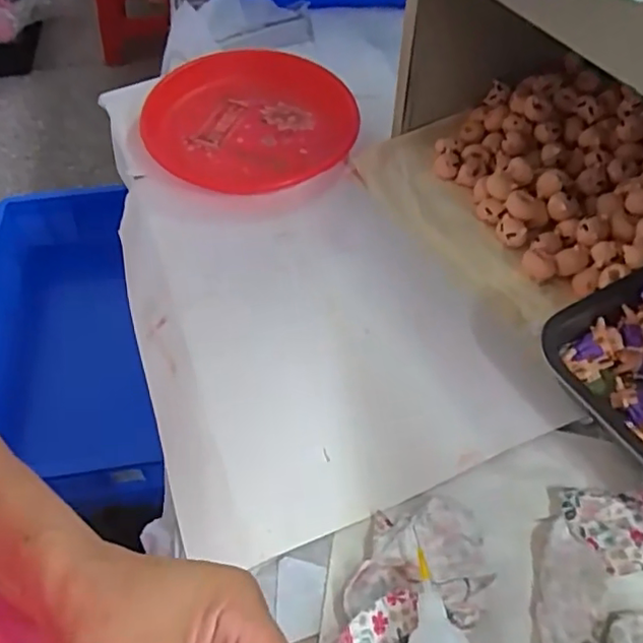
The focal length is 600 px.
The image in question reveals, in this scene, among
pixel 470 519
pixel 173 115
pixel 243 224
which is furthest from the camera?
pixel 173 115

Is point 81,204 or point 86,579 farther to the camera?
point 81,204

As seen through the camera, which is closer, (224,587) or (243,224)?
(224,587)

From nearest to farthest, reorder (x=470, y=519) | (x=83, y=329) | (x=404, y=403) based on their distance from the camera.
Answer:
1. (x=470, y=519)
2. (x=404, y=403)
3. (x=83, y=329)

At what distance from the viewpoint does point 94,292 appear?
1.17 meters

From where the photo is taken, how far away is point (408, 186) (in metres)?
0.62

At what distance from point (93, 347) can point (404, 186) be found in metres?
0.77

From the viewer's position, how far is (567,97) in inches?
24.63

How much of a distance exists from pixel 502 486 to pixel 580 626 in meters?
0.09

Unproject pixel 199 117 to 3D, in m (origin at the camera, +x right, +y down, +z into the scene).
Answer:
(-0.145, -0.242, 0.690)

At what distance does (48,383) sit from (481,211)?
92.3 cm

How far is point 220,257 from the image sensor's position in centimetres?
57.5

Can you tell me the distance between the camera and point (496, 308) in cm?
53.8

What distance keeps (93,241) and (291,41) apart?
24.36 inches

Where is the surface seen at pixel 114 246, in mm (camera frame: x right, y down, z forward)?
(-421, -154, 1191)

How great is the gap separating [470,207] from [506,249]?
5.7 centimetres

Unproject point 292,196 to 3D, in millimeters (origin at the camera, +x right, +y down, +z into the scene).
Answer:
(-32, -131, 619)

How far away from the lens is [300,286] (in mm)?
571

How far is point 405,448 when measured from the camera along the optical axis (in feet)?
1.72

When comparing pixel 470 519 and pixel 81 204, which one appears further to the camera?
pixel 81 204

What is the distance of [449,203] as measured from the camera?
23.63 inches

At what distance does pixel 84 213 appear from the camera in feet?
3.97

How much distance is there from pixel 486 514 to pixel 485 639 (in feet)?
0.25
